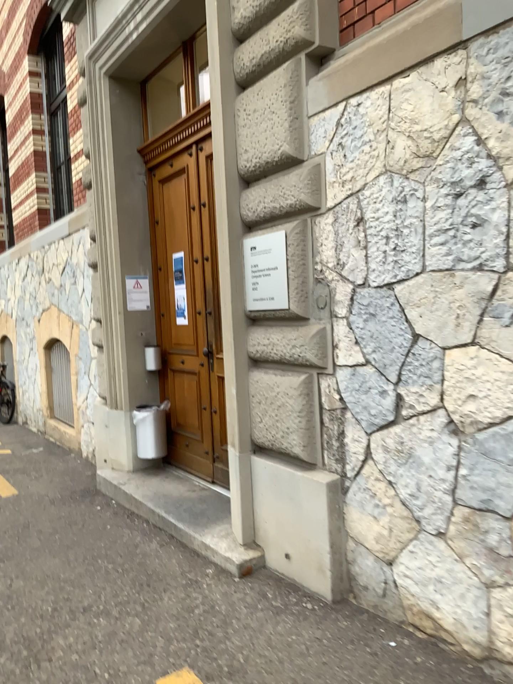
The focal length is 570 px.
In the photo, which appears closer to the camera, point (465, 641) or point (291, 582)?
point (465, 641)

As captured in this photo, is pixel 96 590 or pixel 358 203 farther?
pixel 96 590

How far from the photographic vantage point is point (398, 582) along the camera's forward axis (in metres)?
2.51

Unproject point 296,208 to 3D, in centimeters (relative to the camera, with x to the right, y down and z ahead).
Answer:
(21, -64, 287)

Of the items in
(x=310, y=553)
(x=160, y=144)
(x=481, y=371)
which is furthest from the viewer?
(x=160, y=144)

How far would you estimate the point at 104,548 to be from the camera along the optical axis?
378 cm

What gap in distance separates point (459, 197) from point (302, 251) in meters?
0.92

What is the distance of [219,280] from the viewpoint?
3.30 meters

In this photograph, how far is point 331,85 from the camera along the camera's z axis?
2.64 m

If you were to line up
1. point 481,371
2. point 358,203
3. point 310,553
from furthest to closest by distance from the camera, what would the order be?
point 310,553, point 358,203, point 481,371

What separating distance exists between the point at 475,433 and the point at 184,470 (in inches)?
125

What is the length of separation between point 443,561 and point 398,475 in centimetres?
38

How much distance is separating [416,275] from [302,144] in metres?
0.97

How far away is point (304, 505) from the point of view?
2.90 m

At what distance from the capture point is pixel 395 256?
240 cm

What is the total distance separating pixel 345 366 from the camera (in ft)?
8.83

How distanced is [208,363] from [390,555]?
2169 millimetres

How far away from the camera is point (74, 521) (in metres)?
4.29

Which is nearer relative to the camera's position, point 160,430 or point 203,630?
point 203,630

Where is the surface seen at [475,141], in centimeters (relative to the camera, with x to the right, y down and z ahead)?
(79, -69, 204)

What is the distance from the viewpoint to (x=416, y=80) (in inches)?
88.0

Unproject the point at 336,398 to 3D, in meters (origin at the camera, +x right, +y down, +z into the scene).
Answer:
(0.39, 0.31, 2.76)

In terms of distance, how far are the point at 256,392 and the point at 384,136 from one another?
1531mm
